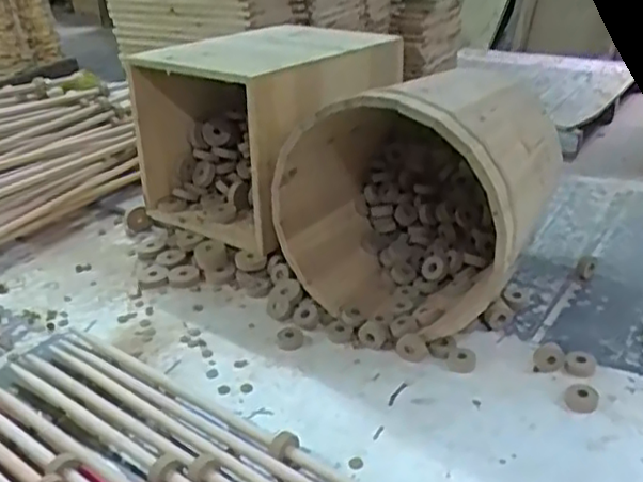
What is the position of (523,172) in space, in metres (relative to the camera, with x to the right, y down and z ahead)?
(0.175, -0.059, 0.595)

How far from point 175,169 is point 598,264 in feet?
1.63

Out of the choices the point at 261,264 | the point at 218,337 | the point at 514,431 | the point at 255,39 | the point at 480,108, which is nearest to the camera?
the point at 514,431

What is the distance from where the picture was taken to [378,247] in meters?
0.74

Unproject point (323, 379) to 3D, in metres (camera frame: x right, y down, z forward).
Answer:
(0.001, 0.122, 0.609)

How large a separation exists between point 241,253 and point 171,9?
0.78 metres

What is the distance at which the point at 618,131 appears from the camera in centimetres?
238.5

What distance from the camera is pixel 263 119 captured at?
0.68 m

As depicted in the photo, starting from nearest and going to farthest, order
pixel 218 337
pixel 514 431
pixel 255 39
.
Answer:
pixel 514 431
pixel 218 337
pixel 255 39

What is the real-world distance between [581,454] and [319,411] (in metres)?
0.20

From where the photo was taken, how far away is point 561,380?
58.3cm

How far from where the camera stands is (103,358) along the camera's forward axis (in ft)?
2.12

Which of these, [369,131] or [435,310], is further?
[369,131]

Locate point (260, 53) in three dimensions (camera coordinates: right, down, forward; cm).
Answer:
(-7.7, -23.5, 86.3)

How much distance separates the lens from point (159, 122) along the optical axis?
2.618 feet

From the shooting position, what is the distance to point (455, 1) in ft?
5.87

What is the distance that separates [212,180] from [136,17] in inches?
25.30

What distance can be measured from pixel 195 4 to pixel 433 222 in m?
0.80

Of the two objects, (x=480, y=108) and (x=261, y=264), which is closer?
(x=480, y=108)

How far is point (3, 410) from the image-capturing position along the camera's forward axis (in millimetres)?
594

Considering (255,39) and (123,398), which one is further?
(255,39)

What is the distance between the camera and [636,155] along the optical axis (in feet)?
7.38

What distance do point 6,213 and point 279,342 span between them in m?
0.41
